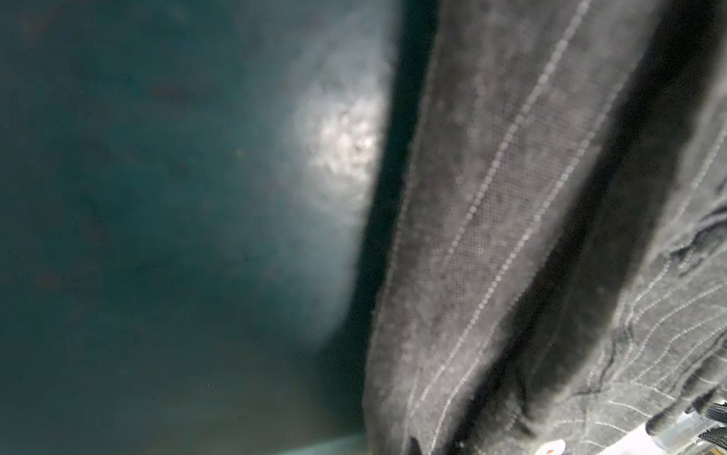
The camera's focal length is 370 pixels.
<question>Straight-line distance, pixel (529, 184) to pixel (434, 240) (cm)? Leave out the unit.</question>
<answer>1.8</answer>
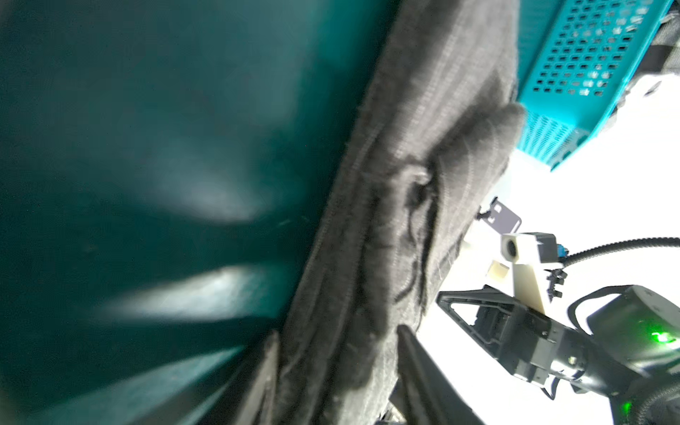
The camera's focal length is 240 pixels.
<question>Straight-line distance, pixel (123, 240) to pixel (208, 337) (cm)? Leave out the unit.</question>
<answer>3.8</answer>
